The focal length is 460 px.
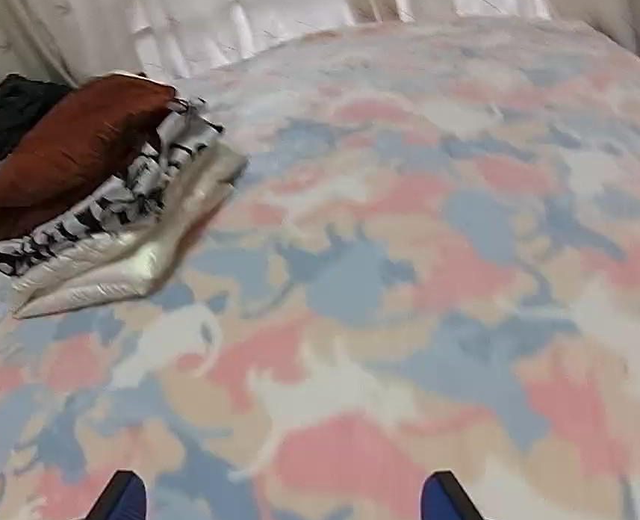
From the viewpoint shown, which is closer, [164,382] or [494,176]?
[164,382]

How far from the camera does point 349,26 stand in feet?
3.972

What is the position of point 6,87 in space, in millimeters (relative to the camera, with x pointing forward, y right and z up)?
(1161, -977, 622)

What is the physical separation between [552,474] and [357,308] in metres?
0.218

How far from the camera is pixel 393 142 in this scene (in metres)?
0.616

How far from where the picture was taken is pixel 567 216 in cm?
43.1

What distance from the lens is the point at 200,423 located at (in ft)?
1.122

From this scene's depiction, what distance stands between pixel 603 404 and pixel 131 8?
61.94 inches

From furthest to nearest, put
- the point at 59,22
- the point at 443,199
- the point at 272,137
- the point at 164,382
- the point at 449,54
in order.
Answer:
1. the point at 59,22
2. the point at 449,54
3. the point at 272,137
4. the point at 443,199
5. the point at 164,382

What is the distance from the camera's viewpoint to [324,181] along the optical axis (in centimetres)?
58.1

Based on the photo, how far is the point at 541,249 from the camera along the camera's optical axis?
0.405 m

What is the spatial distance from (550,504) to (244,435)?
0.746ft

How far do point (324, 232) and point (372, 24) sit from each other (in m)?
0.948

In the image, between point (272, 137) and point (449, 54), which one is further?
point (449, 54)

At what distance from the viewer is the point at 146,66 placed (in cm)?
140.4

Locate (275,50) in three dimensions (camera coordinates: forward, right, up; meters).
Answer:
(1.203, -0.111, 0.602)

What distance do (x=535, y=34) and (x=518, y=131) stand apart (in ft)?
1.699

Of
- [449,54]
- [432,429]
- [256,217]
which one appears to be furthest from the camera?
[449,54]

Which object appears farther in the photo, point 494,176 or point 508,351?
point 494,176

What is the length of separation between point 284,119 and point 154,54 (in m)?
0.912

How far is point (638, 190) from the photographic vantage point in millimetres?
434

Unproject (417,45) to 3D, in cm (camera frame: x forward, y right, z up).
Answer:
(93.8, 22.2, 49.1)

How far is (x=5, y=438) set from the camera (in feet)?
1.224
